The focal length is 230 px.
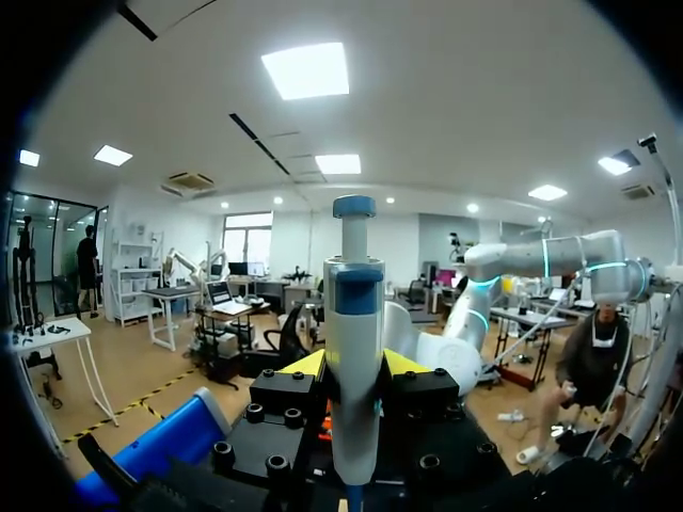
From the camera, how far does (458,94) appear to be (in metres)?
1.342

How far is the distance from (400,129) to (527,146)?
1.574m

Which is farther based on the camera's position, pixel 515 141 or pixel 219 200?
pixel 219 200

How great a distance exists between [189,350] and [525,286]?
5.790 meters

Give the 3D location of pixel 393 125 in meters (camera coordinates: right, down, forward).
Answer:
(0.420, -1.479, 2.006)

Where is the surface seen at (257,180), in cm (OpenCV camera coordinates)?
(-168.7, -153.0, 356.4)

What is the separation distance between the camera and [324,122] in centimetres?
197.4

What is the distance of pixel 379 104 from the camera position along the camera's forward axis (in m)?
1.660

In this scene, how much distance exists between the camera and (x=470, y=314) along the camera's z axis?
0.451m

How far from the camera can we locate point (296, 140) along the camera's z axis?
232.4cm

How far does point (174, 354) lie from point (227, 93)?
2928 mm

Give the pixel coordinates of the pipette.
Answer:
[353, 303]

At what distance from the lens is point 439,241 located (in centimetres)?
534.2

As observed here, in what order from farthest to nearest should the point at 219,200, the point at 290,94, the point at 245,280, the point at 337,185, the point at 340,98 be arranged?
the point at 245,280
the point at 219,200
the point at 337,185
the point at 340,98
the point at 290,94

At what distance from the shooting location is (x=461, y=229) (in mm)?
5317

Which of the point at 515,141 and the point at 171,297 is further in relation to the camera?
the point at 171,297

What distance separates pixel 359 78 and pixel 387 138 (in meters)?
1.031

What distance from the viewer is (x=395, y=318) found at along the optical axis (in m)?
0.352
